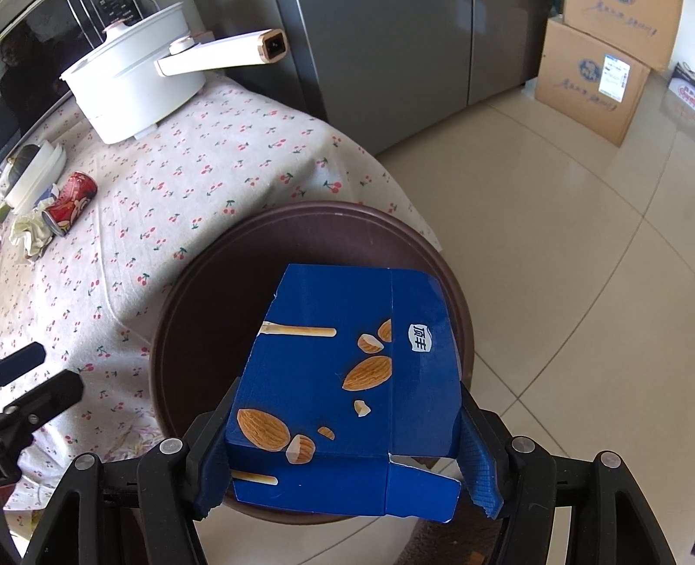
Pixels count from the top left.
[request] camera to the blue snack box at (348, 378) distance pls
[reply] 3.9 inches
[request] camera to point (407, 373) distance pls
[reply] 3.9 inches
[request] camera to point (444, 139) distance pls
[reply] 27.1 inches
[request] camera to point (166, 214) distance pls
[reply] 10.5 inches
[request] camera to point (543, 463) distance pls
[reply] 2.4 inches
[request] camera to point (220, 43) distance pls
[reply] 10.3 inches
